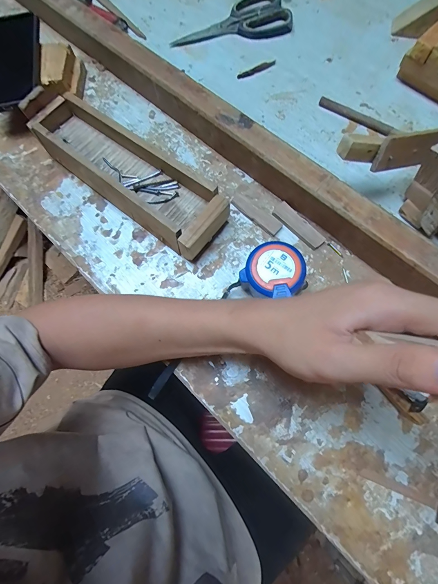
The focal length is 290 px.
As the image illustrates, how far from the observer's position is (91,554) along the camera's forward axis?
0.291 m

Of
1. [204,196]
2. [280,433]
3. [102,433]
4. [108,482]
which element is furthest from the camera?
[102,433]

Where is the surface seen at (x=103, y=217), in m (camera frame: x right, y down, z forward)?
(-0.143, -0.092, 0.366)

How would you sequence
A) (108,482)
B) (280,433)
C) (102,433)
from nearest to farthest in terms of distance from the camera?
(280,433), (108,482), (102,433)

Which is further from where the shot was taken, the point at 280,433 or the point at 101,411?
the point at 101,411

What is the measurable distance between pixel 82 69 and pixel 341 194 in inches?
17.58

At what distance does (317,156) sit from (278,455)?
14.09 inches

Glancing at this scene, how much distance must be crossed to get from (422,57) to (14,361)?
585 millimetres

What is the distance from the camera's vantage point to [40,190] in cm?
38.8

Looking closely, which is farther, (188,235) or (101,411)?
(101,411)

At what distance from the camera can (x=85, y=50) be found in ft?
1.482

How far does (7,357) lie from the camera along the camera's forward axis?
243mm

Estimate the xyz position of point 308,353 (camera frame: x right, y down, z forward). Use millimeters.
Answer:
(54, 37, 178)

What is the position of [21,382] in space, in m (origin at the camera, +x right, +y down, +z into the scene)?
(-0.167, 0.076, 0.248)

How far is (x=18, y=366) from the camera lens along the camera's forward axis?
24.7 cm

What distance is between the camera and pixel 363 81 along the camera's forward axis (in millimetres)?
432

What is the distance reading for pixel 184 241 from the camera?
0.984 ft

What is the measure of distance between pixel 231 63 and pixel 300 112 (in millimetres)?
147

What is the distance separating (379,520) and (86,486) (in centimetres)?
30.7

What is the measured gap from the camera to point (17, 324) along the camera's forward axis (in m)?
0.266

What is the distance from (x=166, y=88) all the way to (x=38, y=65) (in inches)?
8.63

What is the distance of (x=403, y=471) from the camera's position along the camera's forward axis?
269 mm

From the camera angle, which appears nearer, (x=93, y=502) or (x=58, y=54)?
(x=93, y=502)
